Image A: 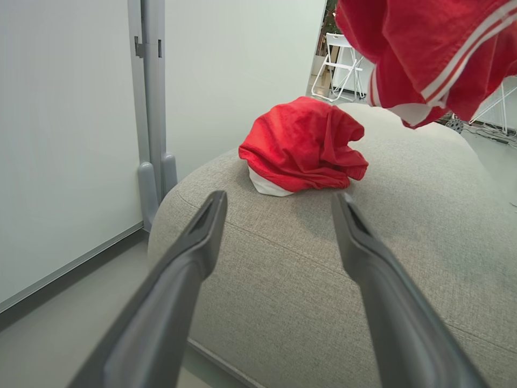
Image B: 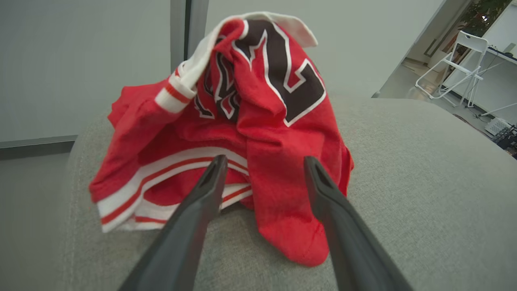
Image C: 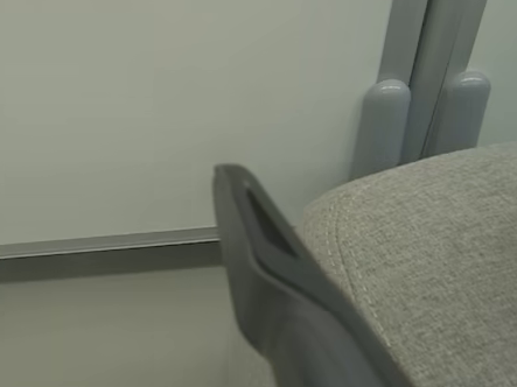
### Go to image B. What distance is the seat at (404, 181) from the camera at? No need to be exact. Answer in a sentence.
The range from the camera to the seat at (404, 181) is 0.27 meters.

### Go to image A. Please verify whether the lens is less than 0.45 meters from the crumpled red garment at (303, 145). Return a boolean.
True

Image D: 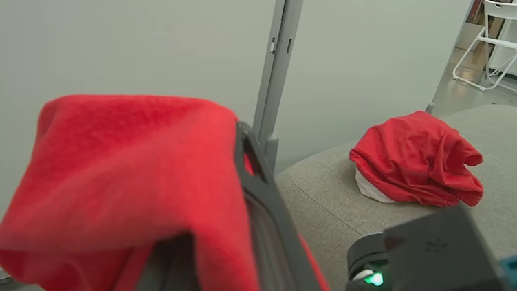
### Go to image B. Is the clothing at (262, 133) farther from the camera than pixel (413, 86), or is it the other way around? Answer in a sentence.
For the clothing at (262, 133) versus pixel (413, 86), the deeper object is pixel (413, 86).

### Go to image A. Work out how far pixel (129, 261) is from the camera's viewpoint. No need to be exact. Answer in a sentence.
Pixel (129, 261) is at a depth of 0.65 meters.

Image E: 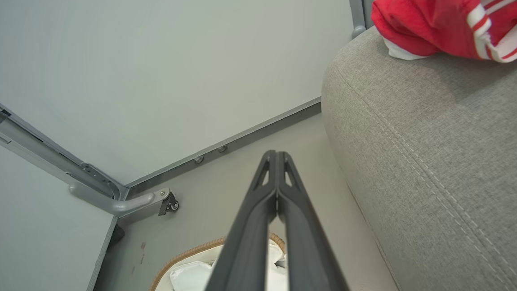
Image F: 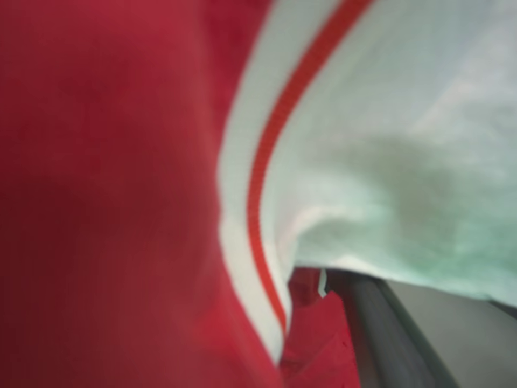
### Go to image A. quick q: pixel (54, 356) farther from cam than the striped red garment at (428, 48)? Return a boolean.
True

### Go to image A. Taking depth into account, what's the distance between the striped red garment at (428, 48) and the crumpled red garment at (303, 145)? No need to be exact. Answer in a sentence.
The 3D distance between the striped red garment at (428, 48) and the crumpled red garment at (303, 145) comes to 0.15 meters.

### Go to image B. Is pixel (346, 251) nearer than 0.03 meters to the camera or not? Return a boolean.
False

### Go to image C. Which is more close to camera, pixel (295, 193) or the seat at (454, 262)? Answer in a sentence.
Between pixel (295, 193) and the seat at (454, 262), the one that comes first in depth is the seat at (454, 262).

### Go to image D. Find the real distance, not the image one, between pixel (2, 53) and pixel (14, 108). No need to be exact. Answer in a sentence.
distance from pixel (2, 53) to pixel (14, 108) is roughly 0.08 meters

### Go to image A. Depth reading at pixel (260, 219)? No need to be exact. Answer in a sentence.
The camera's distance to pixel (260, 219) comes out to 0.32 meters.

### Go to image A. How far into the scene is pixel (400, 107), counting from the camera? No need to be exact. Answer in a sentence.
The depth of pixel (400, 107) is 0.25 meters.

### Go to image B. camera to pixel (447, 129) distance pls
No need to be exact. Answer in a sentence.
Measured from the camera, pixel (447, 129) is 0.48 meters away.

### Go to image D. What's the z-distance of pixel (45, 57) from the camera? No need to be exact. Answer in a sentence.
From the lens, pixel (45, 57) is about 0.45 meters away.

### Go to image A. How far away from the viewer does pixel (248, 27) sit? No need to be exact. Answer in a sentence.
Along the camera's viewing axis, pixel (248, 27) is 0.75 meters out.

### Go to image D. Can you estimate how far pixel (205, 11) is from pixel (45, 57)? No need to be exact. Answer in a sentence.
Pixel (45, 57) and pixel (205, 11) sit about 0.29 meters from each other.

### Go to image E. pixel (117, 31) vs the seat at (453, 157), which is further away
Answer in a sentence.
Of pixel (117, 31) and the seat at (453, 157), the camera is farther from pixel (117, 31).

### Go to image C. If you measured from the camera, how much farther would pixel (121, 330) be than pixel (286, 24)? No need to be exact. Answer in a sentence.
The extra depth of pixel (121, 330) over pixel (286, 24) is 0.10 meters.

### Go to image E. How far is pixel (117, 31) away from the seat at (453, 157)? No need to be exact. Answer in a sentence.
The Euclidean distance from pixel (117, 31) to the seat at (453, 157) measures 0.65 meters.

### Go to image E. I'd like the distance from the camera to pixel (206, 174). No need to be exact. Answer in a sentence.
Pixel (206, 174) appears at a camera distance of 0.81 meters.

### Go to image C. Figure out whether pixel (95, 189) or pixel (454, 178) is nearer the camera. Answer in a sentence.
Of pixel (454, 178) and pixel (95, 189), the one in front from the camera's view is pixel (454, 178).

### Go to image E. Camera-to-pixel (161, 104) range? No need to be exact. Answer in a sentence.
The distance between the lens and pixel (161, 104) is 0.65 meters.

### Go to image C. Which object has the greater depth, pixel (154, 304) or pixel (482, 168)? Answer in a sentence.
Seen from the camera, of pixel (154, 304) and pixel (482, 168) the further one is pixel (154, 304).

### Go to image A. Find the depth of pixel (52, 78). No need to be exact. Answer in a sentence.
Relative to the camera, pixel (52, 78) sits at a depth of 0.40 meters.

